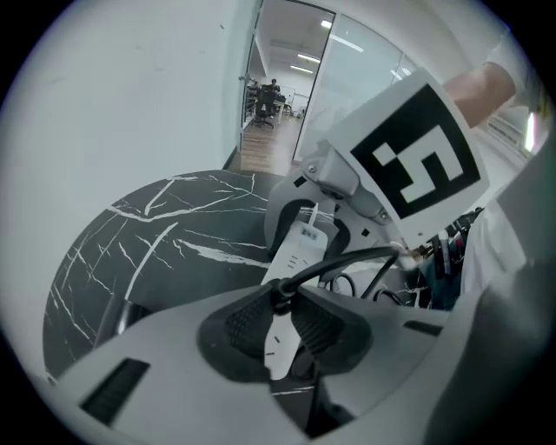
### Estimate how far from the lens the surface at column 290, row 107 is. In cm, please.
338.4 cm

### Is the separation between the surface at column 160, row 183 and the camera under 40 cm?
Yes

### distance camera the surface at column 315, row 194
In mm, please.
121 mm

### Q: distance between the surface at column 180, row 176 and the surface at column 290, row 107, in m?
4.831 m

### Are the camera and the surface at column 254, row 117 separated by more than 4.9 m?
No

